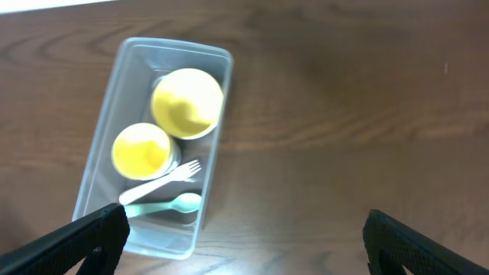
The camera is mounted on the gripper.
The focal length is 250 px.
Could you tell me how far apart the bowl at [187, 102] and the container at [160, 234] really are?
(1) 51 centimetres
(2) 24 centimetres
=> 2
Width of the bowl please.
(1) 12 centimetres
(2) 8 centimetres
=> 1
